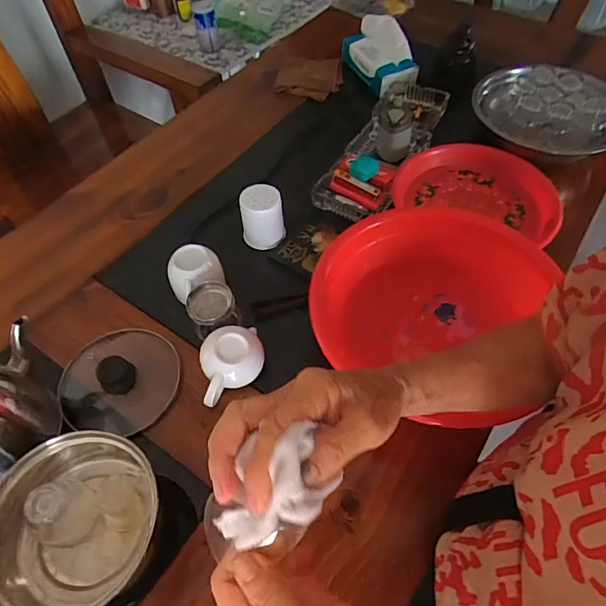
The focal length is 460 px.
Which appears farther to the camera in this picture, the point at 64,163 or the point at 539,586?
the point at 64,163

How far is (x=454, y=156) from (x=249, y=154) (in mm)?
363

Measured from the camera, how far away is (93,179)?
80.6 cm

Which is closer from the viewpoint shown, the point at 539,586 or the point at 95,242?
the point at 539,586

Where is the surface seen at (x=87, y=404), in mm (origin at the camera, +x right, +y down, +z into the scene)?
(-292, 137, 617)

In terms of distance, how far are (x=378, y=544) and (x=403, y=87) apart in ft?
2.72

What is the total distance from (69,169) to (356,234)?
110.6 cm

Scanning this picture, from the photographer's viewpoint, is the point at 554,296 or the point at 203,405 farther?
the point at 203,405

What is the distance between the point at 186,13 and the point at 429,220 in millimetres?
1239

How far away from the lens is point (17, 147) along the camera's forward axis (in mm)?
1250

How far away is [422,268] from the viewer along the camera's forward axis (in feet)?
2.08

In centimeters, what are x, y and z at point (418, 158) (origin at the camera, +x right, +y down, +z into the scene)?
(19.6, -24.6, 77.4)

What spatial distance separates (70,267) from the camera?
2.355 ft

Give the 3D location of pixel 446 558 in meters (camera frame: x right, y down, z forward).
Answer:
(0.127, 0.227, 0.406)

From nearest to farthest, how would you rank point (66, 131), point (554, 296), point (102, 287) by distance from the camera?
1. point (554, 296)
2. point (102, 287)
3. point (66, 131)

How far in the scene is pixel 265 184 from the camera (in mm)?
686

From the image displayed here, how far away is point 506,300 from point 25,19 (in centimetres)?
147.0

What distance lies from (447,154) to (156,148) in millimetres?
519

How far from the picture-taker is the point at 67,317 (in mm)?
637

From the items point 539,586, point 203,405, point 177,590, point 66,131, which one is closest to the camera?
point 539,586

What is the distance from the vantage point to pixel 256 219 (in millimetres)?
666

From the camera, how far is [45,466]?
495 millimetres

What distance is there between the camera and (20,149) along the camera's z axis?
1257mm
